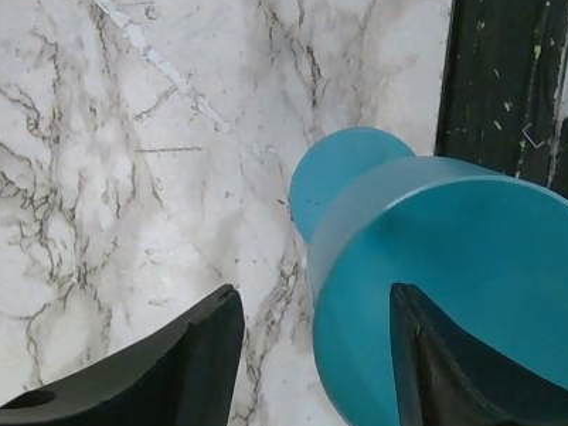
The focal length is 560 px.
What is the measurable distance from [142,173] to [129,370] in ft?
0.688

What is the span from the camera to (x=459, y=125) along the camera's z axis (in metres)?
0.289

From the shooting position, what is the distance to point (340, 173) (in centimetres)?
29.0

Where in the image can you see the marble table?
(54,94)

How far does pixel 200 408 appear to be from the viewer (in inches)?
4.05

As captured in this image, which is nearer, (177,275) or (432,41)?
(432,41)

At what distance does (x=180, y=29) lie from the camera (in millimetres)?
274

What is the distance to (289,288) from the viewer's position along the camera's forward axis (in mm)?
307

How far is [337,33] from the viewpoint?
276mm

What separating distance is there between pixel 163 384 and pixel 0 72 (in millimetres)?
239

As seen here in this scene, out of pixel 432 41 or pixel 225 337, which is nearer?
pixel 225 337

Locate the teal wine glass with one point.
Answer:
(465, 292)

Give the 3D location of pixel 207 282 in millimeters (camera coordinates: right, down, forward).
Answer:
(-41, 38, 304)

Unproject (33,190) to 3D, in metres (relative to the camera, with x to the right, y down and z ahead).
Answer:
(-0.124, -0.011, 0.289)

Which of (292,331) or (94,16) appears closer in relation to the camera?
(94,16)

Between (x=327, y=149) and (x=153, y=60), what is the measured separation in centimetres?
9.5

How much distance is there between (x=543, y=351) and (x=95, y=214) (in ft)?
0.730

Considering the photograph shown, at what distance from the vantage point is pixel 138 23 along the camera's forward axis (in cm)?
27.2

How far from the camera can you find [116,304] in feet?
1.002
